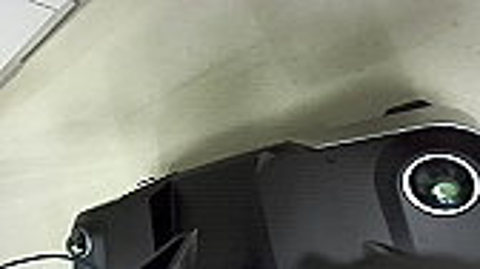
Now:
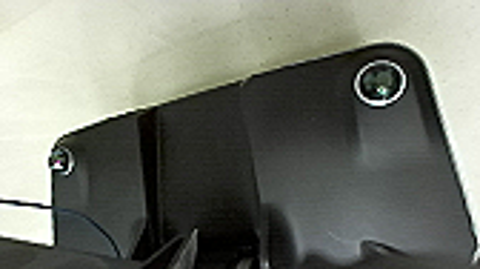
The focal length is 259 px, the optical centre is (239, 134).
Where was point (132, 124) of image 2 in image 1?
[144, 201]
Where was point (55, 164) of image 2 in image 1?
[73, 246]
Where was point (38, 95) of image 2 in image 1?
[74, 145]
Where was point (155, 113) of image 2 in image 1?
[170, 186]
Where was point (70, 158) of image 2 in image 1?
[87, 241]
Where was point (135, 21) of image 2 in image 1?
[156, 70]
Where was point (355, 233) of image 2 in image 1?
out of view
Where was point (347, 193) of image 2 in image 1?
out of view
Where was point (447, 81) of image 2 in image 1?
out of view
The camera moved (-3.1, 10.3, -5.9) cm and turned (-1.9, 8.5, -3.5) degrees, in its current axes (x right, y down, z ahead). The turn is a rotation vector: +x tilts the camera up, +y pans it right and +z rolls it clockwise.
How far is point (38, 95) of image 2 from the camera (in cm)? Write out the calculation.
In image 1: (74, 145)
Lens distortion: small
Corrected for the turn = (74, 145) rotated by (1.9, -8.5, 3.5) degrees = (14, 125)
Disparity in y = 125 - 95 = 30 px
Pixels from centre = 125 - 134 = -9 px
Depth = (focal length * move down - pixels from centre * move ahead) / disparity = (259 * 10.3 - (-9) * (-5.9)) / 30 = (2667.7 - 53.1) / 30 = 2614.6 / 30 = 87.2 cm
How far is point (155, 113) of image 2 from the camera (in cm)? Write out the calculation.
In image 1: (170, 186)
Lens distortion: small
Corrected for the turn = (170, 186) rotated by (1.9, -8.5, 3.5) degrees = (124, 174)
Disparity in y = 174 - 113 = 61 px
Pixels from centre = 174 - 134 = 40 px
Depth = (focal length * move down - pixels from centre * move ahead) / disparity = (259 * 10.3 - 40 * (-5.9)) / 61 = (2667.7 - (-236)) / 61 = 2903.7 / 61 = 47.6 cm
